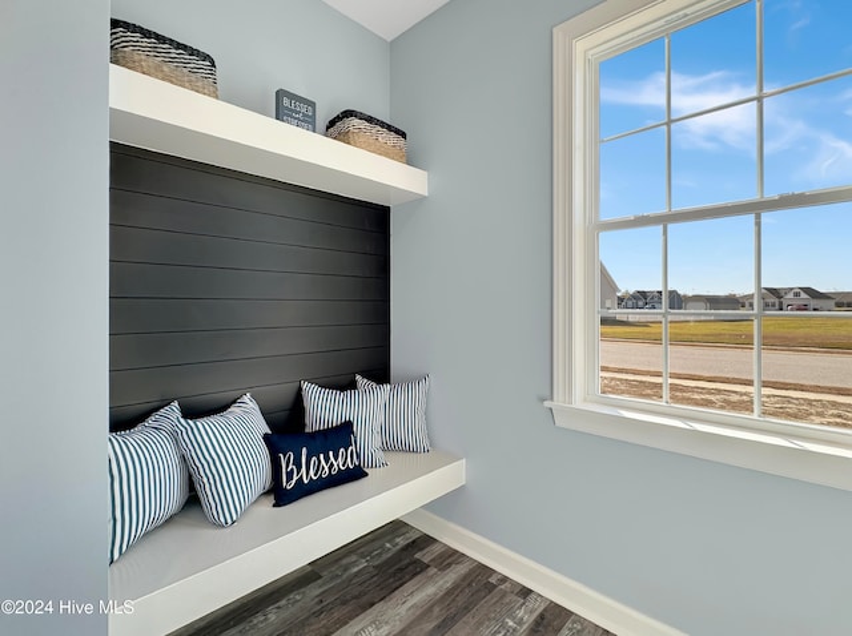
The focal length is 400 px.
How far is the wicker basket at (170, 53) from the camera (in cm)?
134.1
